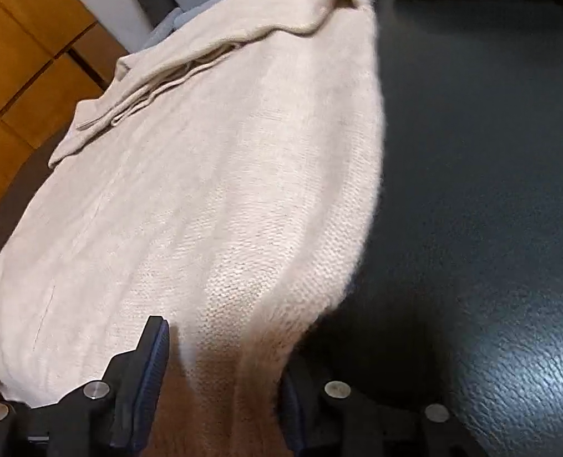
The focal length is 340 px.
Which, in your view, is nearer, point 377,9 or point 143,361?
point 143,361

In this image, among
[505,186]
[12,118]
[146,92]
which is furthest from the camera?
[12,118]

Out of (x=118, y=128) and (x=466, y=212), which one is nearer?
(x=466, y=212)

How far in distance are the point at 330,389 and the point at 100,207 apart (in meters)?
0.218

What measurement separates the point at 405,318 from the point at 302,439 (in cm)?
5.8

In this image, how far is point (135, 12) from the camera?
1.224 m

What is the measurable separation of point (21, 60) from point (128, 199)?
124.6 centimetres

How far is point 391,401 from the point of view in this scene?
0.316ft

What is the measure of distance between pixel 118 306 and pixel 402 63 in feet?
0.694

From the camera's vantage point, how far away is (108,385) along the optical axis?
0.238ft

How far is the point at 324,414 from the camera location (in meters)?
0.075

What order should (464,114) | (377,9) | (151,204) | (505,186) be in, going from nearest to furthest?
1. (505,186)
2. (464,114)
3. (151,204)
4. (377,9)

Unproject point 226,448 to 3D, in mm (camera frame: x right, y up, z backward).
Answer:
(-16, -77, -101)

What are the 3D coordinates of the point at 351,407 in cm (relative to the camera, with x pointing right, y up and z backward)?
(1.9, -4.3, -7.4)

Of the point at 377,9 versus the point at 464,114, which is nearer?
the point at 464,114

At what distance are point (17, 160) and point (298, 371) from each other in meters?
1.220

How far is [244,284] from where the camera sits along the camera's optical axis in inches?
4.56

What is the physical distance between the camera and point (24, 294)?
0.685 feet

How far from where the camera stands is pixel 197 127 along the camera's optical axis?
0.732ft

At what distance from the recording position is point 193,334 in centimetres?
11.3

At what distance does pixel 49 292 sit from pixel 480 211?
0.828 ft

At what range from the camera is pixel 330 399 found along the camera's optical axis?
0.251ft

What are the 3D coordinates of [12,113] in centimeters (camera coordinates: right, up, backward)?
(-91.1, 41.5, -85.8)
